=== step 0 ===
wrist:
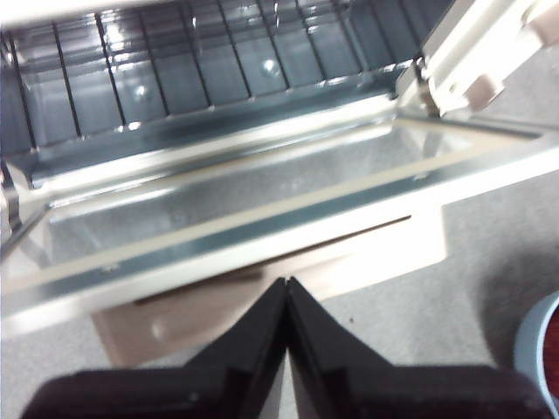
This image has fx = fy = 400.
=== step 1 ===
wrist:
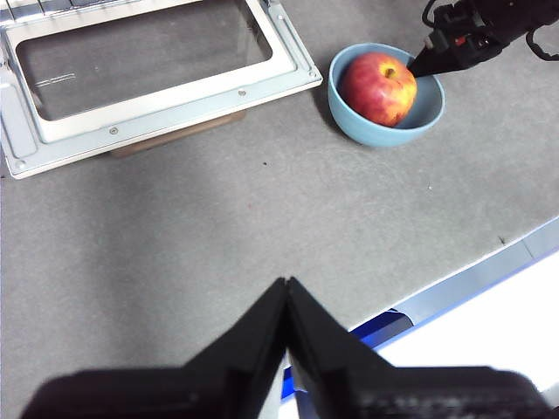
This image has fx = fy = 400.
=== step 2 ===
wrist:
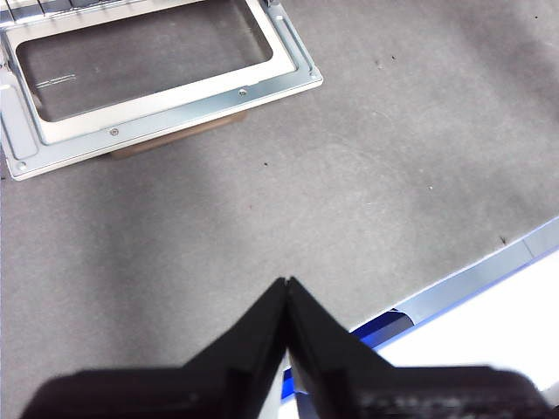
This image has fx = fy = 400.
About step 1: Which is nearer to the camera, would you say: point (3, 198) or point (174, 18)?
point (3, 198)
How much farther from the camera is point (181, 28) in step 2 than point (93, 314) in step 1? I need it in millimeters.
101 mm
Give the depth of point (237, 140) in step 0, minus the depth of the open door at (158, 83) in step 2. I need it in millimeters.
-155 mm
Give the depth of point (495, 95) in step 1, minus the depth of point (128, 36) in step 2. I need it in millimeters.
77 mm
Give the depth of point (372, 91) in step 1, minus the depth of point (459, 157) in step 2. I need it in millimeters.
-68 mm
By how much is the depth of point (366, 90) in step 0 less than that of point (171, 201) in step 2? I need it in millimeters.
96 mm
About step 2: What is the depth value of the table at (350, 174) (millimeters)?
425 mm
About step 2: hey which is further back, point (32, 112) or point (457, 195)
point (457, 195)
